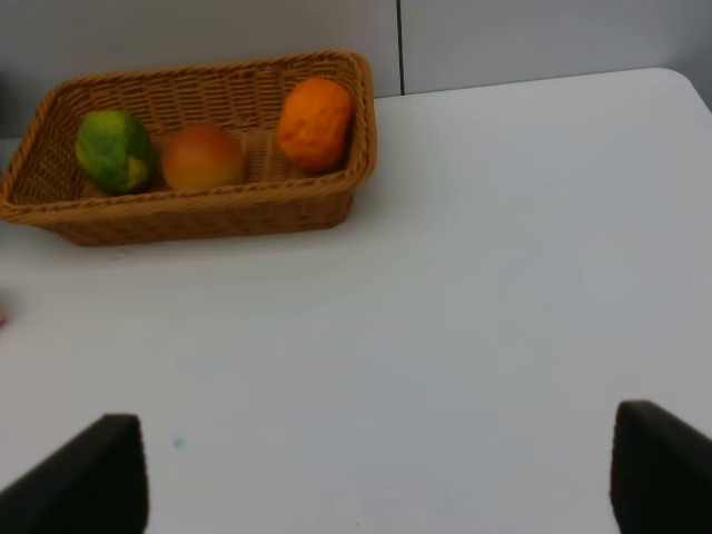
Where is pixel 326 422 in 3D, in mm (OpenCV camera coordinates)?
(-18, 95, 426)

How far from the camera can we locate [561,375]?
1.417 feet

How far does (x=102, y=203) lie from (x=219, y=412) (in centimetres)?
18.1

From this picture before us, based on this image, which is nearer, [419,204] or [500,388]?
[500,388]

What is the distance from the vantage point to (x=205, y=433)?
16.93 inches

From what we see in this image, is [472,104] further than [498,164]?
Yes

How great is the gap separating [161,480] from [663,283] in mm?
361

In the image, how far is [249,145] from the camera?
2.054 ft

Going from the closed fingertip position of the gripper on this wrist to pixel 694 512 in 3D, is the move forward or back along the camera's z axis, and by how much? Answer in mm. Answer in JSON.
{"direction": "back", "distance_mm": 25}

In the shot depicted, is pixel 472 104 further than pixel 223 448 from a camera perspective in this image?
Yes

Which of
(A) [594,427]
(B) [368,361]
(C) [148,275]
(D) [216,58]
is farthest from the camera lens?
(D) [216,58]

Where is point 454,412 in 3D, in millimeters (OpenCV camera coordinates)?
(63, 88, 421)

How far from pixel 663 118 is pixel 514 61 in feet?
0.48

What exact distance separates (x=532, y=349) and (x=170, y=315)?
0.861 ft

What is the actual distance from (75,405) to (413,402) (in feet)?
0.74

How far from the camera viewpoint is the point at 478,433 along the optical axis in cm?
41.0

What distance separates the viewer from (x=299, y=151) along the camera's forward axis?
541 millimetres

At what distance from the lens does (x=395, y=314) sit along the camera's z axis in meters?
0.48

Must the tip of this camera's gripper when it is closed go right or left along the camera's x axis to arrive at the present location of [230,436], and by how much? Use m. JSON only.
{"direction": "left", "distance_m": 0.083}

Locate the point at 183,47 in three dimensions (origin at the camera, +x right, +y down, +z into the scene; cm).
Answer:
(-16.0, -21.0, 63.1)

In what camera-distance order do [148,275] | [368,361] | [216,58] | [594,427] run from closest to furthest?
1. [594,427]
2. [368,361]
3. [148,275]
4. [216,58]

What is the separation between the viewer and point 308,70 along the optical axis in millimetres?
619

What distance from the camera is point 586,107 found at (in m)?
0.63

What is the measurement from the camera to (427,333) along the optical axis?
1.531 feet

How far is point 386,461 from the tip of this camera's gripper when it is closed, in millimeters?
296

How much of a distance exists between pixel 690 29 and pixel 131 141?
0.52 metres

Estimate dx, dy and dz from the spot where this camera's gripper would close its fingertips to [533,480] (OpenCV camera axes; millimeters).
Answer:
(98, 88, 267)
